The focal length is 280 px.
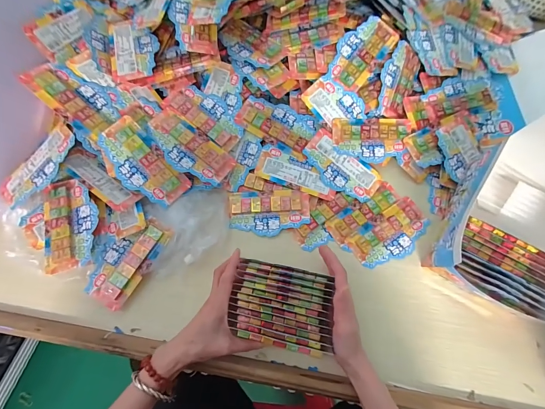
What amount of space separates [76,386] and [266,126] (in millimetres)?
1175

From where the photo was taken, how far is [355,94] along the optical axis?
1.665ft

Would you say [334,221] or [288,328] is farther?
[334,221]

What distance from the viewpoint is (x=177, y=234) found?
0.444 metres

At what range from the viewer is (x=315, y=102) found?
50.3cm

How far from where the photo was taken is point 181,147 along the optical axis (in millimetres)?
468

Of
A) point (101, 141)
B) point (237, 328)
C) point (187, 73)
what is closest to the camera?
point (237, 328)

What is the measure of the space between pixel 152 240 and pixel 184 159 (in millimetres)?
141

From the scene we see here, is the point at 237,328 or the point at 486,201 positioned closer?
the point at 237,328

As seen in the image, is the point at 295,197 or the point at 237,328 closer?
the point at 237,328

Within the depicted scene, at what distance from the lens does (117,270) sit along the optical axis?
1.380ft

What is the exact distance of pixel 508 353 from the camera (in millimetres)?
416

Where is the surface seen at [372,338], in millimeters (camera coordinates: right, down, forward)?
(154, 209, 430)

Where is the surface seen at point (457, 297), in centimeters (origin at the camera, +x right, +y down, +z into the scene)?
(29.5, 14.9, 44.8)

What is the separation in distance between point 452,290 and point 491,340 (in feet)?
0.278

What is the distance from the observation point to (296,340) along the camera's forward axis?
1.263 ft

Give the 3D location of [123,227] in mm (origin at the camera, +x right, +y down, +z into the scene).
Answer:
(-233, 36, 434)

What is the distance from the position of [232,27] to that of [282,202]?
0.348 metres

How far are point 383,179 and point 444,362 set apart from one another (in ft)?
1.001

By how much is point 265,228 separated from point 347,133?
0.223m

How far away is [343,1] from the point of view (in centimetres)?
50.6

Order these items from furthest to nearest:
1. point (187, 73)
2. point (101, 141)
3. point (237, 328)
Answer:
point (187, 73), point (101, 141), point (237, 328)

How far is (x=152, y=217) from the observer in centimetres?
45.3
